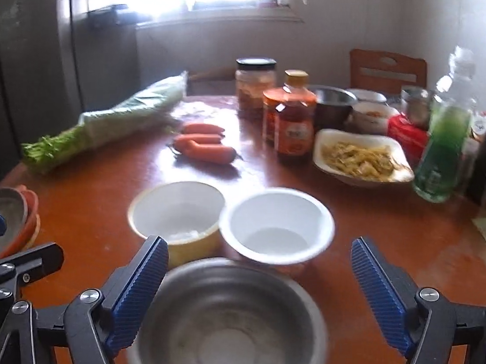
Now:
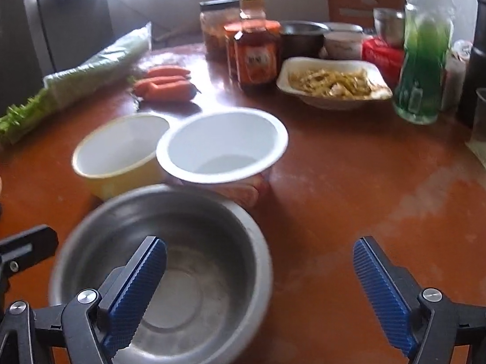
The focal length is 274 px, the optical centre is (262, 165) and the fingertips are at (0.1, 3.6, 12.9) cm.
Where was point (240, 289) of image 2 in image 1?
[296, 349]
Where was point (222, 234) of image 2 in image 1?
[279, 304]
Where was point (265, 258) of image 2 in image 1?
[321, 326]
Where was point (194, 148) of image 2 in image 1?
[251, 225]
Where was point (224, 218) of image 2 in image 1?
[284, 292]
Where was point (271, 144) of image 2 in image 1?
[319, 229]
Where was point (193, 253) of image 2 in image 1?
[249, 316]
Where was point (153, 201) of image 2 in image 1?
[219, 273]
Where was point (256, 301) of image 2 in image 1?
[317, 359]
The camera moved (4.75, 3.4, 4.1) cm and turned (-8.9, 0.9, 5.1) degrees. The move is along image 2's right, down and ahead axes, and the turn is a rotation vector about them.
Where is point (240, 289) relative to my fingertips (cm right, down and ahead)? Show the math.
Match in image 1: (296, 349)
Lens distortion: too large to triangulate
Depth ≈ 16.2 cm
Right of the camera ≈ -1.4 cm
Down from the camera ≈ 7.9 cm
Offset = (right, down, depth) - fingertips = (-1.4, 7.9, 16.2) - (0.1, 3.6, 12.9) = (-1.5, 4.3, 3.3) cm
Between the fingers? no
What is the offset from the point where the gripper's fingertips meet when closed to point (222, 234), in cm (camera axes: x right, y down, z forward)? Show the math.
Match in image 1: (279, 304)
Lens distortion: too large to triangulate
Depth ≈ 18.3 cm
Right of the camera ≈ -2.8 cm
Down from the camera ≈ 4.8 cm
Offset = (right, down, depth) - fingertips = (-2.8, 4.8, 18.3) - (0.1, 3.6, 12.9) = (-2.9, 1.2, 5.4) cm
Between the fingers? no
